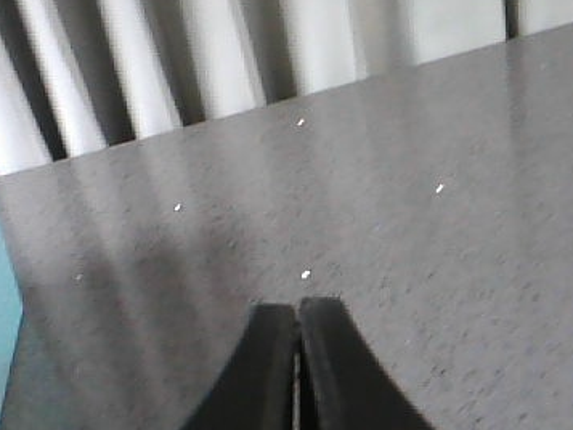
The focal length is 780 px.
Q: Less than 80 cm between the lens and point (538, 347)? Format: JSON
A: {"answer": true}
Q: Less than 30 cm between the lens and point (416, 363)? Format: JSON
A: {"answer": false}
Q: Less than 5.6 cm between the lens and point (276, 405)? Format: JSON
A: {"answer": false}
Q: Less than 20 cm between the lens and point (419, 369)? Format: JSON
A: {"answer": false}
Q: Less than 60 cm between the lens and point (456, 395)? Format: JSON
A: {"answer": true}
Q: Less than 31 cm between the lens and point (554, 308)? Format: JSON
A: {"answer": false}
